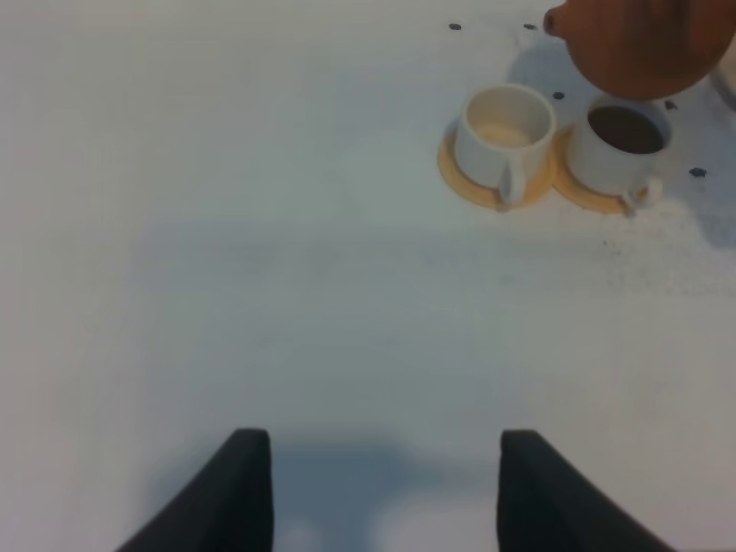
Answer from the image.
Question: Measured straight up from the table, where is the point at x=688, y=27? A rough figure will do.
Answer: 0.13 m.

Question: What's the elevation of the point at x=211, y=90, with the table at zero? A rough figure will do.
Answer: 0.00 m.

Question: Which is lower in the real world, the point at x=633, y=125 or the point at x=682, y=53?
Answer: The point at x=633, y=125.

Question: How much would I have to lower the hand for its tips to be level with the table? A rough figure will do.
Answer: 0.19 m.

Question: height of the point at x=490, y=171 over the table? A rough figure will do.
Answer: 0.02 m.

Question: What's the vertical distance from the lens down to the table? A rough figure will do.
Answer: 0.31 m.

